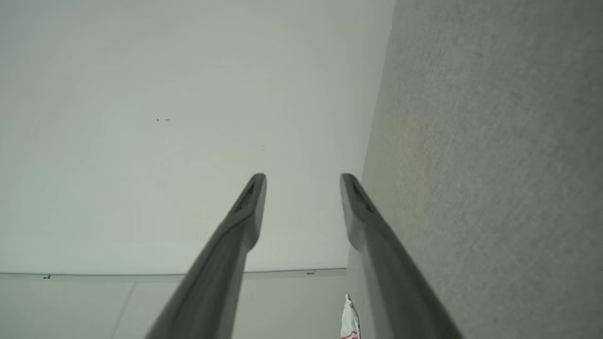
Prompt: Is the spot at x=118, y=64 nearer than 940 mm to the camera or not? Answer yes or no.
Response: Yes.

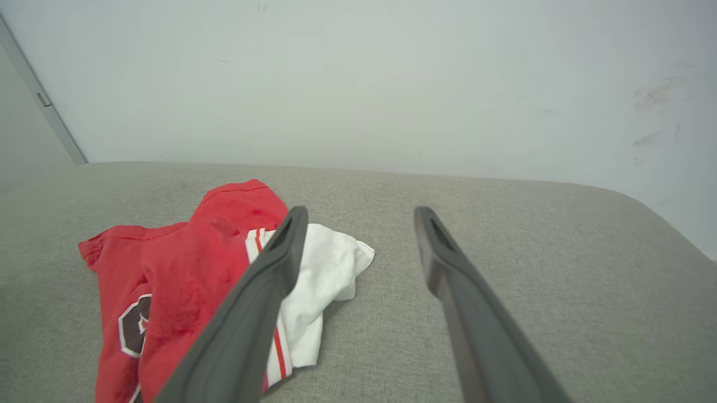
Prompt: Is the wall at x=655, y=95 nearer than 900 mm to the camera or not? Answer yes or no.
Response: Yes.

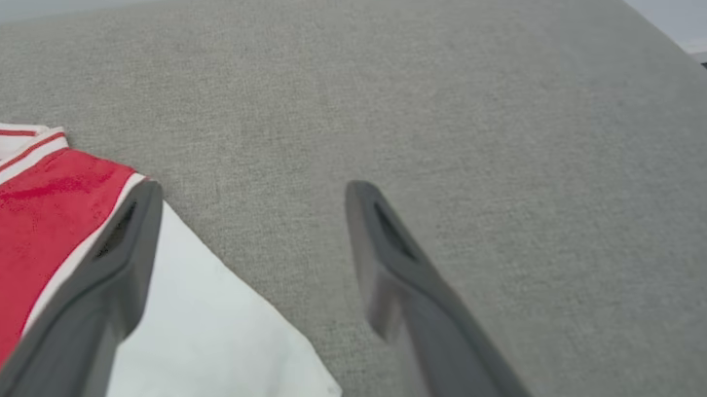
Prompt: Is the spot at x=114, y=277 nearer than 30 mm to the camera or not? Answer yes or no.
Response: No.

